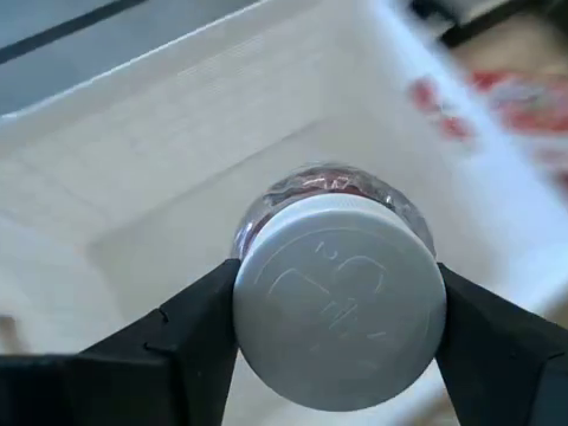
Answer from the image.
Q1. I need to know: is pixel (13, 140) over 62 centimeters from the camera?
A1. no

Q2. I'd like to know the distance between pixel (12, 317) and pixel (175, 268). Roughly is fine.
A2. 18 centimeters

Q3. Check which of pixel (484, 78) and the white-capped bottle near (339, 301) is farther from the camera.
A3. pixel (484, 78)

